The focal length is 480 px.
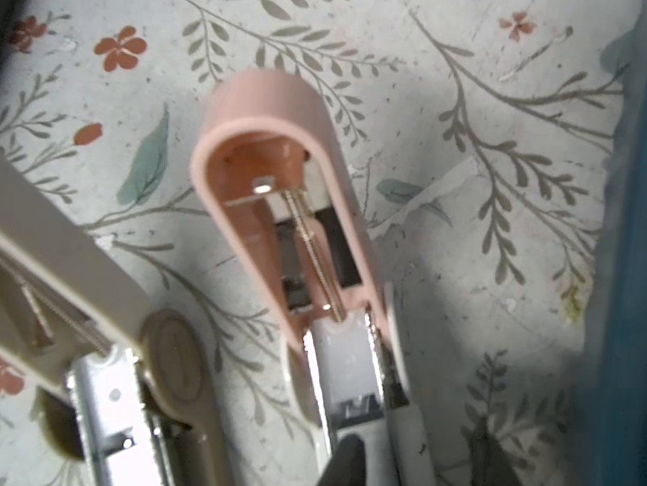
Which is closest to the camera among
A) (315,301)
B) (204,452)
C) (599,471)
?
(599,471)

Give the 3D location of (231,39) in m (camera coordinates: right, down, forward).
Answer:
(-0.029, -0.064, 0.162)

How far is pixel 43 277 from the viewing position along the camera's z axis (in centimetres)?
10.3

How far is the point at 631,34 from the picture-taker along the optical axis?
0.421 feet

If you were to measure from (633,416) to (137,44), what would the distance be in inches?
6.84

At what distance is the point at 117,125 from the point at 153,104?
0.041ft

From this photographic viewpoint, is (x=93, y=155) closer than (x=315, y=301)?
No

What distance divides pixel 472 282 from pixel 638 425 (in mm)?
72

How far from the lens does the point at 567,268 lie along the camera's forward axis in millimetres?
123

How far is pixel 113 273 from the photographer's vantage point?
121 mm

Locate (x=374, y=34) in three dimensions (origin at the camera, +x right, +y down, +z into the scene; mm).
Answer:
(17, -64, 150)

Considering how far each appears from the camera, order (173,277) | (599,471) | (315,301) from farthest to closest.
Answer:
(173,277)
(315,301)
(599,471)

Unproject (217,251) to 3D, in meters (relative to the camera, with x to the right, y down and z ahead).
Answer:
(-0.029, 0.001, 0.150)

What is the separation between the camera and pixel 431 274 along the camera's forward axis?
13.2cm

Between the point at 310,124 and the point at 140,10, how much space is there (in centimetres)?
12.8

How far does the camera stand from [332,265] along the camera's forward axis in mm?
103

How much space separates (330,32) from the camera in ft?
0.506

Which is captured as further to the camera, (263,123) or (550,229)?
(550,229)

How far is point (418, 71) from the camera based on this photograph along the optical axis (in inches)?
5.68

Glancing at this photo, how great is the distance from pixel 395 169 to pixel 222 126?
0.076m

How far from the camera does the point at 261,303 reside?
143 millimetres

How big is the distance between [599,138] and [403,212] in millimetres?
62

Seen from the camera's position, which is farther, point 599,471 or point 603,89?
point 603,89
